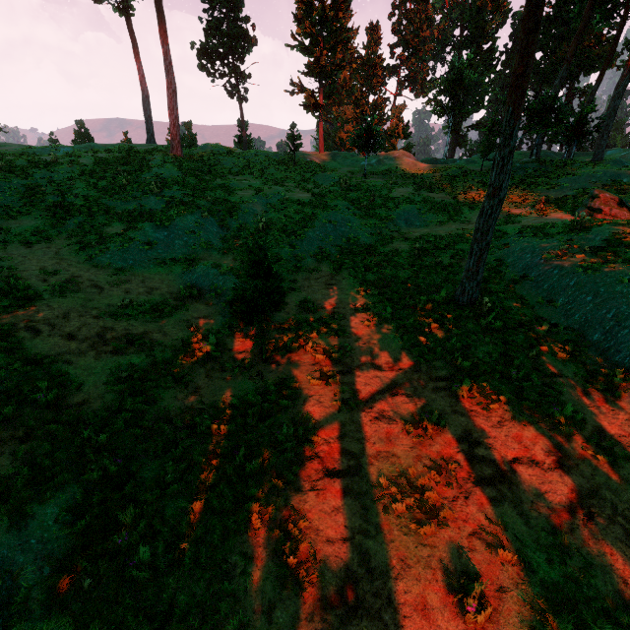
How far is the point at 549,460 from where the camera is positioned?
682cm

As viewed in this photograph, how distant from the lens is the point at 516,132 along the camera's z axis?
30.1ft

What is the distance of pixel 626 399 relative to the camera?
26.5 feet

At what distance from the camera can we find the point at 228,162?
29906 mm

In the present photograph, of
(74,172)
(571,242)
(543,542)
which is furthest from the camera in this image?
(74,172)

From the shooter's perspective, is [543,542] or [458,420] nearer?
[543,542]

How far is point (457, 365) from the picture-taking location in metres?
9.21

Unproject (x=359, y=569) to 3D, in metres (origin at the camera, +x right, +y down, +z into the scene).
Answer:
(0.72, 4.06, 5.03)

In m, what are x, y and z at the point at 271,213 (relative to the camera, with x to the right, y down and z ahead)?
(-2.74, -6.38, 19.73)

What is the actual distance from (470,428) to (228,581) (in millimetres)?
5885

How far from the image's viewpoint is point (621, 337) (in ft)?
29.7

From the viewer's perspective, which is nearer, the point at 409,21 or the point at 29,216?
the point at 29,216

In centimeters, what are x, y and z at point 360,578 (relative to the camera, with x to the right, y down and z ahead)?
(72, 412, 493)

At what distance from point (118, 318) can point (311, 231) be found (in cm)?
1072

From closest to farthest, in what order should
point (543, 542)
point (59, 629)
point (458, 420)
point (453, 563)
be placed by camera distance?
1. point (59, 629)
2. point (453, 563)
3. point (543, 542)
4. point (458, 420)

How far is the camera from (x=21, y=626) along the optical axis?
4.15m

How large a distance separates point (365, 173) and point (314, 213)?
15.5 meters

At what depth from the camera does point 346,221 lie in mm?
18609

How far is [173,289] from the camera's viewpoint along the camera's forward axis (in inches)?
496

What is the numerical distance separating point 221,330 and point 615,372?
11.4 meters

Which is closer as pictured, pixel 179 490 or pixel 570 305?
pixel 179 490

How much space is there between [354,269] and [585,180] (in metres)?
20.7

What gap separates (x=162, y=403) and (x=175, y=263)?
834 centimetres
